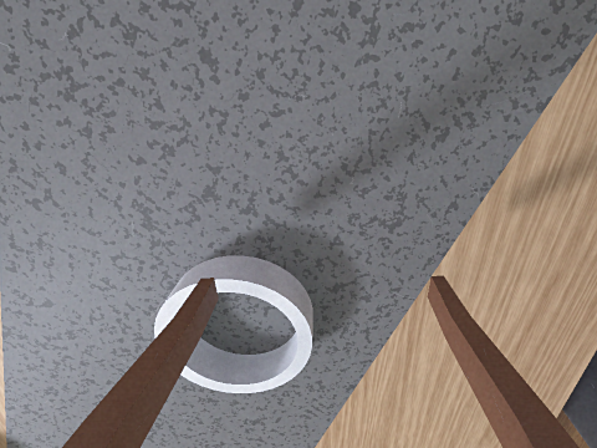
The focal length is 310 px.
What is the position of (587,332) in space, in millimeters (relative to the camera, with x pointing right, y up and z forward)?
(211, -79, 204)

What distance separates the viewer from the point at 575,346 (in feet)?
0.690

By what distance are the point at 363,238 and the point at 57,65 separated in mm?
171

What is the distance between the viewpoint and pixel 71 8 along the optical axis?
0.470ft

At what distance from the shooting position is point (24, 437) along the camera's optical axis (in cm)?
28.7

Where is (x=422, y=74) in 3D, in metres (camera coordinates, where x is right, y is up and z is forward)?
(0.059, 0.071, 0.141)

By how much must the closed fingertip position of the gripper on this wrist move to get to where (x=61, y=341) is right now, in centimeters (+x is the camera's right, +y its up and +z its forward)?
(-17.5, -4.9, 7.9)

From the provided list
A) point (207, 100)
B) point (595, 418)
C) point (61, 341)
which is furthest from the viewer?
point (595, 418)

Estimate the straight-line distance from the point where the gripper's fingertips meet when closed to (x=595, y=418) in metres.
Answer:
0.325

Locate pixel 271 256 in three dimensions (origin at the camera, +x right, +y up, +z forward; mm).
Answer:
(-15, -20, 192)

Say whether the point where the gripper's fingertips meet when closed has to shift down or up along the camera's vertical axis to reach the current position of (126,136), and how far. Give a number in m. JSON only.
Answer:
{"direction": "up", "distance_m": 0.076}

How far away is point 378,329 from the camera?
0.698 ft

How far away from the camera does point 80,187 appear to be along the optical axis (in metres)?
0.180

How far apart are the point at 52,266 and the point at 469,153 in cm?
25.1

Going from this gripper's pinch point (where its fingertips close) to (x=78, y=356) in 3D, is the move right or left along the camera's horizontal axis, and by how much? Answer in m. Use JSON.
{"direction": "left", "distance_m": 0.167}

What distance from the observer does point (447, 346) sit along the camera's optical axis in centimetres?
21.7

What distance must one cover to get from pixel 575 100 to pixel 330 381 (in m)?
0.237

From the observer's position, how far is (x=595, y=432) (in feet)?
0.858

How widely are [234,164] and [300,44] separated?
67 millimetres

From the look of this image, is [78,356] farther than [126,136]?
Yes

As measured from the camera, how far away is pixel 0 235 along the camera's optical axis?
0.648 feet

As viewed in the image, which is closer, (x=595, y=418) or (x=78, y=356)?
(x=78, y=356)

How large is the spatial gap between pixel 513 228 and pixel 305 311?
0.134 m

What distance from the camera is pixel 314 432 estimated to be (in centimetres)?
26.9

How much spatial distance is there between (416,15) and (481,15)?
0.029 m

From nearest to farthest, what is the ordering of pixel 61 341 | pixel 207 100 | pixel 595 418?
pixel 207 100 < pixel 61 341 < pixel 595 418

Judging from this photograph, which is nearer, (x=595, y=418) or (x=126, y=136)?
(x=126, y=136)
